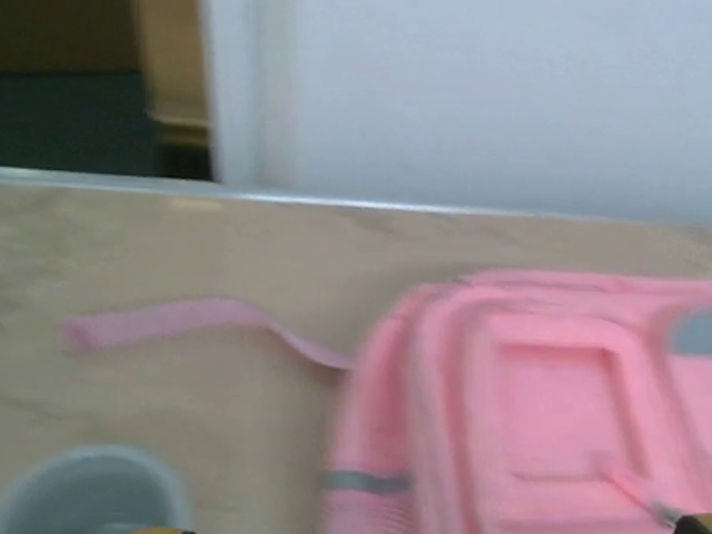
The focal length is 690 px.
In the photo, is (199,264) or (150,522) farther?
(199,264)

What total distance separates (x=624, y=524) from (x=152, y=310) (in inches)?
12.00

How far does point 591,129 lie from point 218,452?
394 millimetres

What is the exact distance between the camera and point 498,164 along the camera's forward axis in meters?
0.595

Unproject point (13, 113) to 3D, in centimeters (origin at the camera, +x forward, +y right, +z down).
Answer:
(178.4, -83.7, -37.5)

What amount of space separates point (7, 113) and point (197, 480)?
1684mm

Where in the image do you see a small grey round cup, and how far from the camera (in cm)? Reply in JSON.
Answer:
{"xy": [81, 501], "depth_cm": 28.5}

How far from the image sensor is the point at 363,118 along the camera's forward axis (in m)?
0.574

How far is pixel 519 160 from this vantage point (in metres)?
0.590

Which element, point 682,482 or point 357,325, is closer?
point 682,482

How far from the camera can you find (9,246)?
0.478 metres

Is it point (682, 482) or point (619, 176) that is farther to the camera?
point (619, 176)

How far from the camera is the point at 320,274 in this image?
0.479 m

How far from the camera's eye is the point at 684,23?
49.4 centimetres

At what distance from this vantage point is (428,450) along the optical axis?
316mm

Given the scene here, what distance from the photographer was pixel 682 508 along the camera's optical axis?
29.6cm

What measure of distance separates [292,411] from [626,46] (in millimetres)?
368

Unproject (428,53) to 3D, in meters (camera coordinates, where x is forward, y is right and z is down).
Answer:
(0.530, 0.056, -0.163)
